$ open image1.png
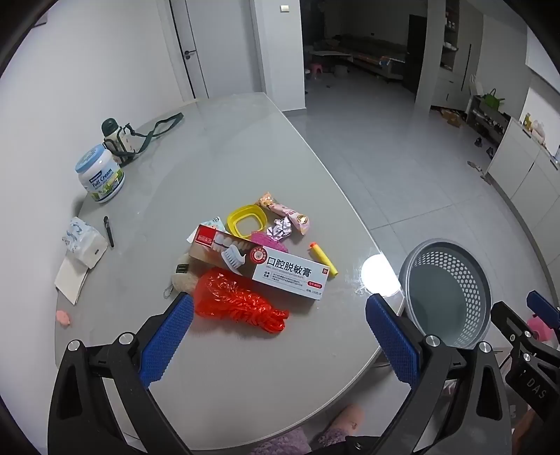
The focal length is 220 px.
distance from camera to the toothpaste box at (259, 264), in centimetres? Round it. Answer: 30 centimeters
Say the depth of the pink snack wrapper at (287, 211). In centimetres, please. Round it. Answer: 39 centimeters
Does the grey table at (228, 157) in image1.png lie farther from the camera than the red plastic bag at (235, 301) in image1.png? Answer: yes
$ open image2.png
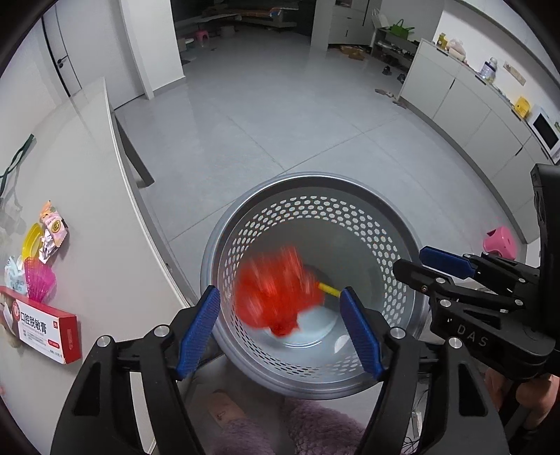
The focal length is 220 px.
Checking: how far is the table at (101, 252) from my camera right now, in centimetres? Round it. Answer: 18 centimeters
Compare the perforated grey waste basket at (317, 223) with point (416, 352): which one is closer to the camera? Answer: point (416, 352)
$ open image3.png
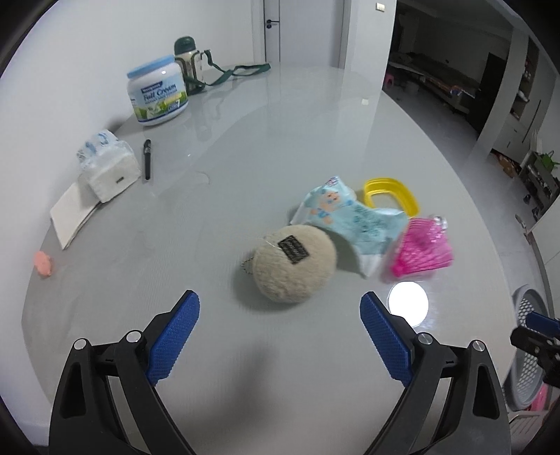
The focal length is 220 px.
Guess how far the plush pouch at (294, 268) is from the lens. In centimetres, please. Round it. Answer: 17 centimeters
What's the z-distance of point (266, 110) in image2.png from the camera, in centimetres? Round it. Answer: 143 centimeters
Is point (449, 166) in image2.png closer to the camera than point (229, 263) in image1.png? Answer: no
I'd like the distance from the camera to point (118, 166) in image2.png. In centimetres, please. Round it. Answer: 24 centimeters
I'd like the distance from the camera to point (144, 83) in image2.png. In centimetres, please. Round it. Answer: 140 centimeters
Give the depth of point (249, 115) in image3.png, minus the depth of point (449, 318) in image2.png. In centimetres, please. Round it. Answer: 33 centimeters
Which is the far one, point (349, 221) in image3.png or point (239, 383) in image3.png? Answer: point (349, 221) in image3.png
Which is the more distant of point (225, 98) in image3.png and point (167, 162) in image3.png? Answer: point (225, 98) in image3.png
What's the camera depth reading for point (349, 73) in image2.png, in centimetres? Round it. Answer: 191 centimeters
